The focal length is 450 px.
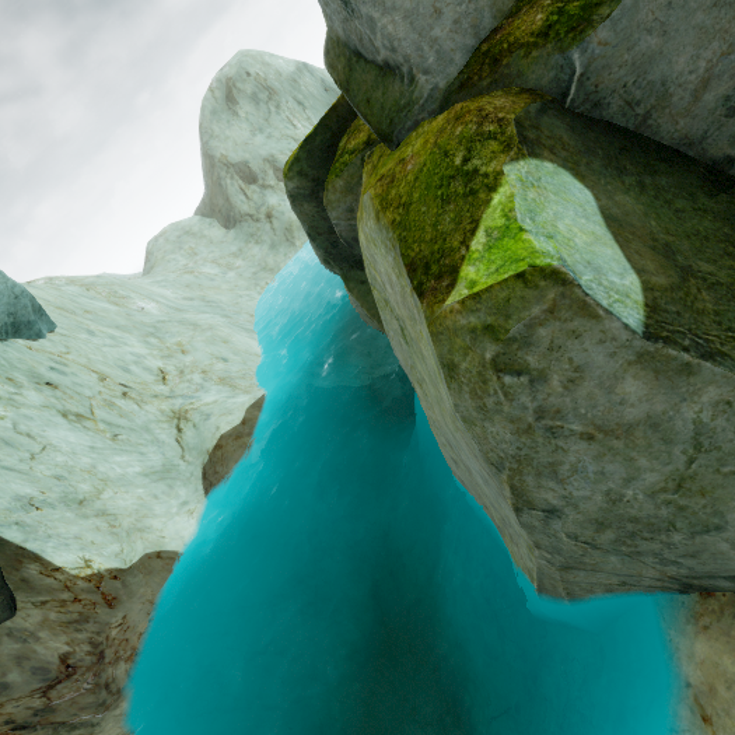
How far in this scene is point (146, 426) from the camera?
17797 mm

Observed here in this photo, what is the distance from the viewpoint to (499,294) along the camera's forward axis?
373 cm

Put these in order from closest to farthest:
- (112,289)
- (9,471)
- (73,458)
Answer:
(9,471)
(73,458)
(112,289)

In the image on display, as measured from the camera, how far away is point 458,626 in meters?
10.9

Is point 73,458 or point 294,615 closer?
point 294,615

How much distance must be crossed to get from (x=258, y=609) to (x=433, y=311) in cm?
1291

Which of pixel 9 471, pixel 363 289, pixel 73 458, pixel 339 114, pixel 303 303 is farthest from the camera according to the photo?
pixel 303 303

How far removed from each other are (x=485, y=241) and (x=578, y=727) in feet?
26.3

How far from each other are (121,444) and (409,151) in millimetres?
16347

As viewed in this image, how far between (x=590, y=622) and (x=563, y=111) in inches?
285

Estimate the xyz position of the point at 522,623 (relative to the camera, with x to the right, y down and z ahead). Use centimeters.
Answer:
(310, 508, 912)

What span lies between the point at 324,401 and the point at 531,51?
17117 millimetres

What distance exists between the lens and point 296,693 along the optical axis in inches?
489

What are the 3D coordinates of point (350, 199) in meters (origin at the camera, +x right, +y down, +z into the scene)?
(-0.33, -3.35, 8.74)

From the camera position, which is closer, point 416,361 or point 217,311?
point 416,361

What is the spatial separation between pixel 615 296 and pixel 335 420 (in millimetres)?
16595

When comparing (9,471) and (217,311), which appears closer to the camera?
(9,471)

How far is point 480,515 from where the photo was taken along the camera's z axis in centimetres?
1010

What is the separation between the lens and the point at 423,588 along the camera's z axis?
12849 mm

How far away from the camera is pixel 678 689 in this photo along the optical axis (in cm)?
543

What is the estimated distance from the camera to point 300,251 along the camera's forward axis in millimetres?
33233

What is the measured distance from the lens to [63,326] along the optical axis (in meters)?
19.4

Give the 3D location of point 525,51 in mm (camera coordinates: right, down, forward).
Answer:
(1585, -3174, 4329)
